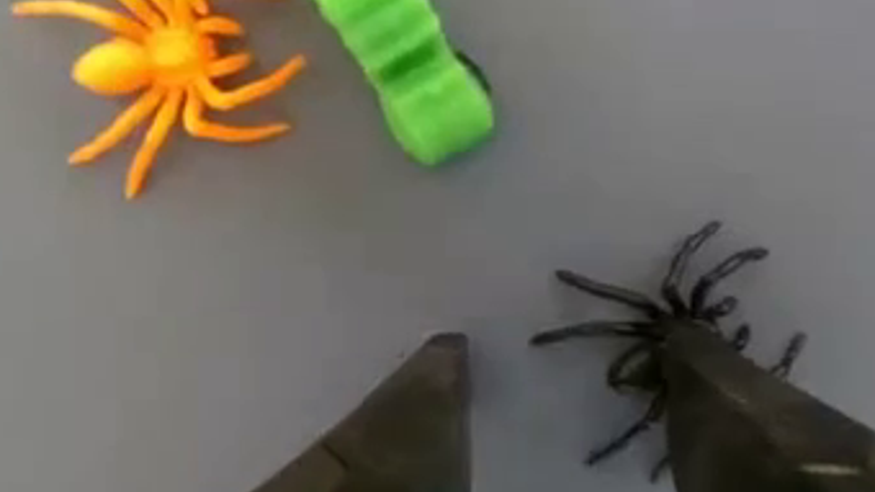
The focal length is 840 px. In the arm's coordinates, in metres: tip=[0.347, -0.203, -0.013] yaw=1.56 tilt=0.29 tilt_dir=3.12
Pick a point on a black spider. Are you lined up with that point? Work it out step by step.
Black spider: at (662, 328)
Going straight down, the gripper lands at: (563, 380)
Offset right in the picture ≈ 0.012 m
Offset up in the picture ≈ 0.008 m
Picture right, in the arm's axes = (cos(yaw), sin(yaw)) = (cos(1.56), sin(1.56)) = (0.011, 1.000)
Picture up, in the arm's axes = (-sin(yaw), cos(yaw)) = (-1.000, 0.011)
Move = offset right * picture right + offset up * picture up = 0.012 * (0.011, 1.000) + 0.008 * (-1.000, 0.011) = (-0.008, 0.012) m
New position = tip + move = (0.347, -0.203) + (-0.008, 0.012) = (0.339, -0.191) m
Length of the move = sqrt((-0.008)^2 + 0.012^2) = 0.014 m
Lined up (within 0.02 m)? 0.014 < 0.02, so yes
